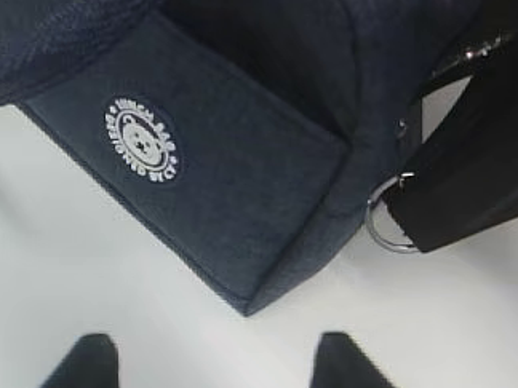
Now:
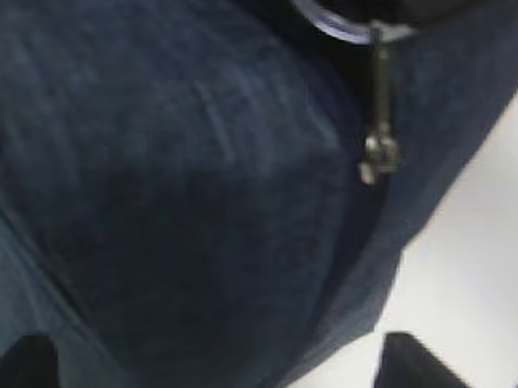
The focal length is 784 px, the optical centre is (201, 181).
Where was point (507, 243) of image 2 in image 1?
out of view
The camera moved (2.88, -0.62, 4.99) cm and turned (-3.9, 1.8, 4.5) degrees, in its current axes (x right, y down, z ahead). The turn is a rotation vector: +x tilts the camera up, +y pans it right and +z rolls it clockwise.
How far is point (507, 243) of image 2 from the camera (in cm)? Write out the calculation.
In image 1: out of view, so can't triangulate
Estimated depth ≈ 32.1 cm
